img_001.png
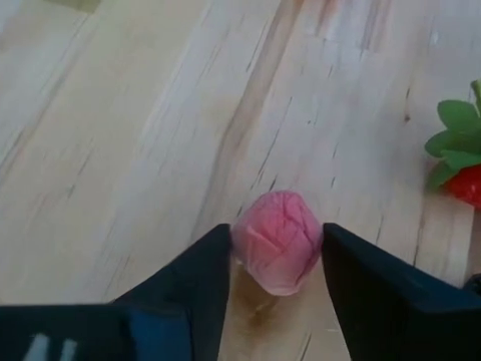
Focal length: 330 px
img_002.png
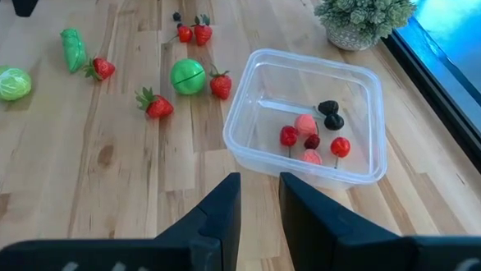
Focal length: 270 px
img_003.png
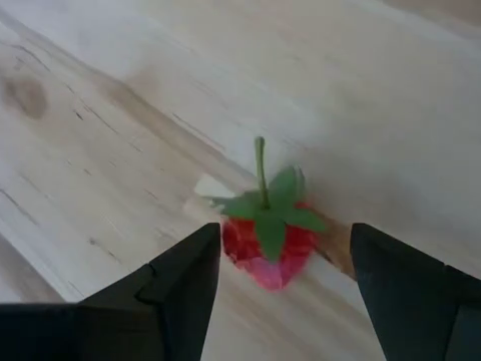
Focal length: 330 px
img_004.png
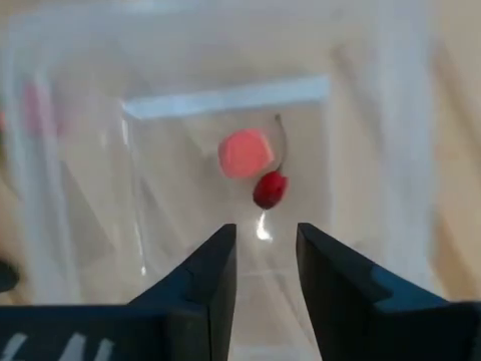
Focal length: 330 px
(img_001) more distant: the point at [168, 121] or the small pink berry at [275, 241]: point at [168, 121]
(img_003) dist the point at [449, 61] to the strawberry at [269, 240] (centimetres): 9
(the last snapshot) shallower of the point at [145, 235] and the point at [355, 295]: point at [355, 295]
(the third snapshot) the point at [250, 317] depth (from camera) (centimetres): 13
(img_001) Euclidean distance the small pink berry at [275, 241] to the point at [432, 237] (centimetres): 6
